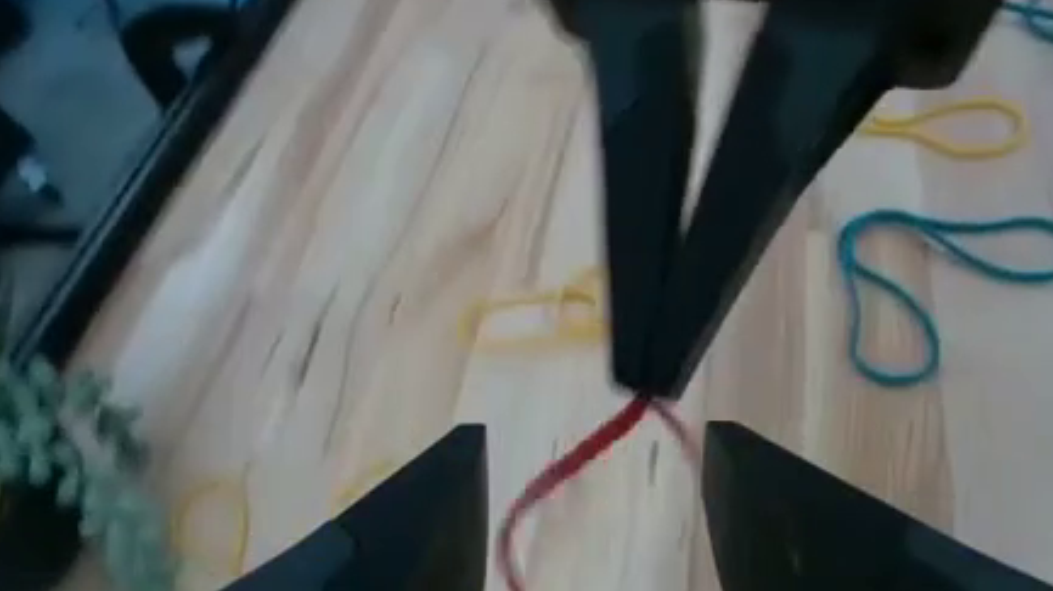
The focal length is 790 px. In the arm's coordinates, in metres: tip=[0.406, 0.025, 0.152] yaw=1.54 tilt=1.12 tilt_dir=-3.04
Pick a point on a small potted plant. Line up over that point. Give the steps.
Small potted plant: at (3, 446)
Where the gripper would land: below the image
Gap right in the image ≈ -0.231 m
Gap up in the image ≈ 0.097 m
Image right, in the arm's axes = (cos(yaw), sin(yaw)) = (cos(1.54), sin(1.54)) = (0.031, 1.000)
Image up, in the arm's axes = (-sin(yaw), cos(yaw)) = (-1.000, 0.031)
Move = gap right × image right + gap up × image up = -0.231 × (0.031, 1.000) + 0.097 × (-1.000, 0.031) = (-0.104, -0.228) m
New position = tip + move = (0.406, 0.025) + (-0.104, -0.228) = (0.302, -0.203) m
Length of the move = √((-0.104)² + (-0.228)²) = 0.251 m
Lined up before the move (within 0.02 m)? 0.251 ≥ 0.02, so no
